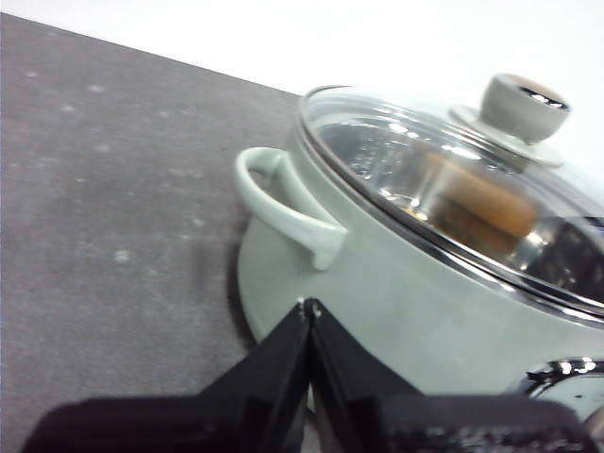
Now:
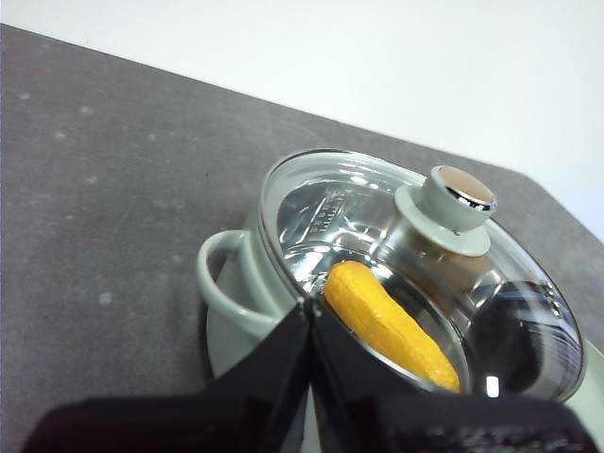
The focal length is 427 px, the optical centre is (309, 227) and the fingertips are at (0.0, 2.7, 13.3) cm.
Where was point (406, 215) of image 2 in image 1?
[469, 126]
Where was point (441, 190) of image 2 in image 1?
[510, 89]
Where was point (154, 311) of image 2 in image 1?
[176, 270]
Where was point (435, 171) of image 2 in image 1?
[501, 75]
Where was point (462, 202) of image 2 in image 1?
[537, 99]
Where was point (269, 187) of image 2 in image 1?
[307, 110]
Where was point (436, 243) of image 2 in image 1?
[508, 149]
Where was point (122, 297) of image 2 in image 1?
[140, 255]
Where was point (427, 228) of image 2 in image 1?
[497, 136]
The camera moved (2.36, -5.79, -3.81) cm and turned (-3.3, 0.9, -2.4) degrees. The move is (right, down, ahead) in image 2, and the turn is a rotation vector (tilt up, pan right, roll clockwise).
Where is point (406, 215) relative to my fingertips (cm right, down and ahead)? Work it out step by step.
In image 1: (469, 126)
Lens distortion: small
Without the rotation = (469, 126) rotated by (3.3, -0.9, 2.4) degrees = (468, 107)
Shift in y = 107 - 215 = -108 px
Pixels from centre = 107 - 227 = -120 px
Depth = (focal length * move down - pixels from centre * move ahead) / shift = (427 * (-5.79) - (-120) * (-3.81)) / (-108) = (-2472.33 - 457.2) / (-108) = -2929.53 / (-108) = 27.1 cm
Right of the camera = (x - centre x) * depth / focal length = (406 - 309) * 27.1 / 427 = 6.2 cm
Down from the camera = (y - centre y) * depth / focal length = (215 - 227) * 27.1 / 427 = -0.8 cm
Offset = (right, down, depth) - fingertips = (6.2, -0.8, 27.1) - (0.0, 2.7, 13.3) = (6.2, -3.5, 13.8) cm
Would the fingertips close on that exact spot? no
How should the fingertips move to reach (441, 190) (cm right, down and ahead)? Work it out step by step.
In image 1: (510, 89)
Lens distortion: small
Without the rotation = (510, 89) rotated by (3.3, -0.9, 2.4) degrees = (512, 71)
Shift in y = 71 - 190 = -119 px
Pixels from centre = 71 - 227 = -156 px
Depth = (focal length * move down - pixels from centre * move ahead) / shift = (427 * (-5.79) - (-156) * (-3.81)) / (-119) = (-2472.33 - 594.36) / (-119) = -3066.69 / (-119) = 25.8 cm
Right of the camera = (x - centre x) * depth / focal length = (441 - 309) * 25.8 / 427 = 8.0 cm
Down from the camera = (y - centre y) * depth / focal length = (190 - 227) * 25.8 / 427 = -2.2 cm
Offset = (right, down, depth) - fingertips = (8.0, -2.2, 25.8) - (0.0, 2.7, 13.3) = (8.0, -4.9, 12.5) cm
Would the fingertips close on that exact spot? no
